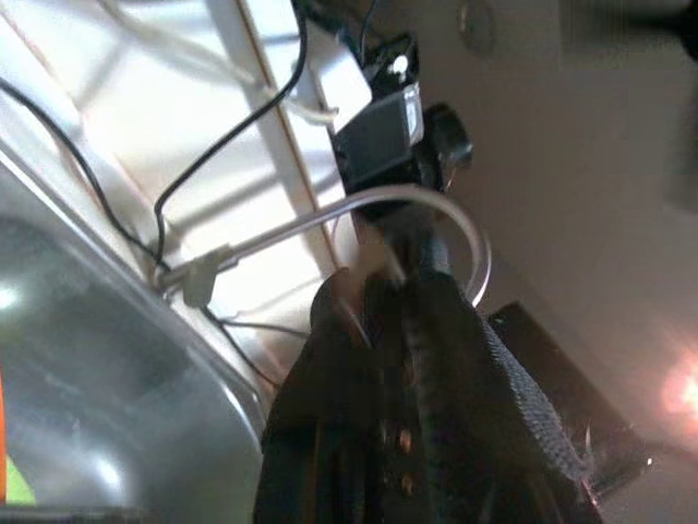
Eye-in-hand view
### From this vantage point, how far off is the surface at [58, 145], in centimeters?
38.2 cm

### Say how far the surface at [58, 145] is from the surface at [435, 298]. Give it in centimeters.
42.3 cm

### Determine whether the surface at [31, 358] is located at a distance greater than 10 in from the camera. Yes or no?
yes

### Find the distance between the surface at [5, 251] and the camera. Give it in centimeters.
30.1 cm

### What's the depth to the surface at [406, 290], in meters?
0.085 m

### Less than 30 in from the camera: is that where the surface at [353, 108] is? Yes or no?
yes

